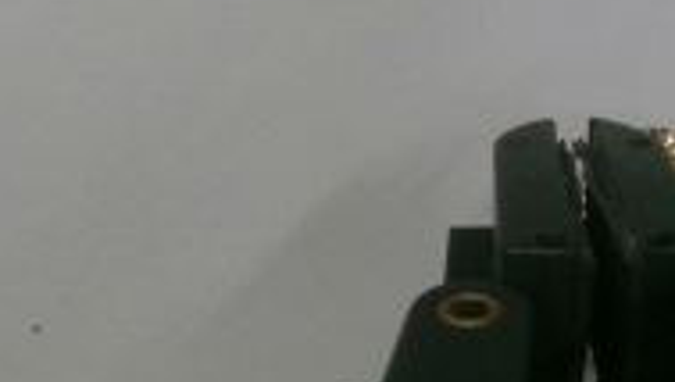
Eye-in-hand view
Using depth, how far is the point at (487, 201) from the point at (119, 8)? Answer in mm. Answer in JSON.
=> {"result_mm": 82}
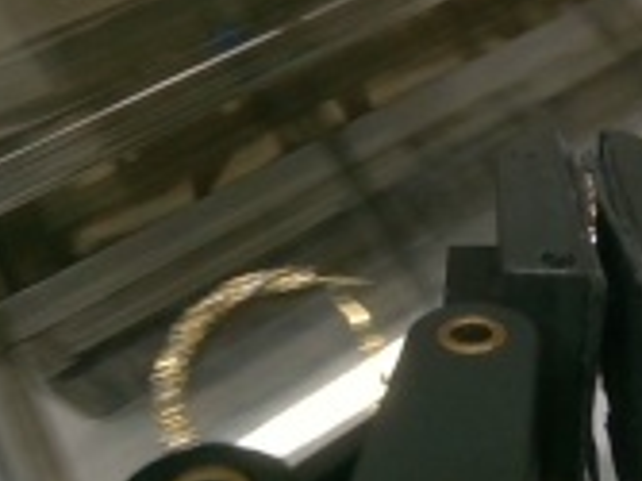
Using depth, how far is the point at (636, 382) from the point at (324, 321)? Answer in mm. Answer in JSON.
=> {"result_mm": 173}
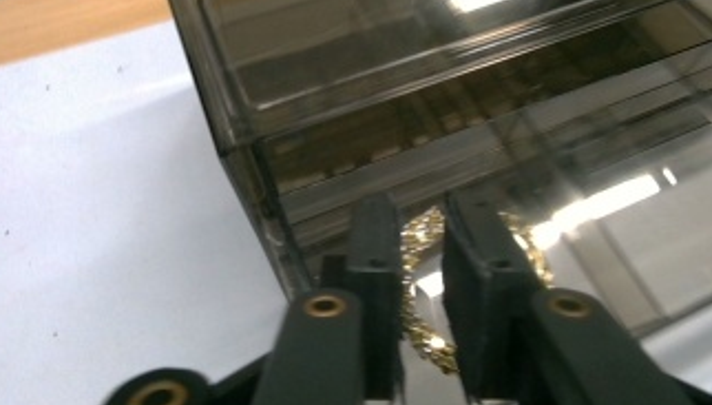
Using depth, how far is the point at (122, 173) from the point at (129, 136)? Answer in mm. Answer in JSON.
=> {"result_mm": 22}
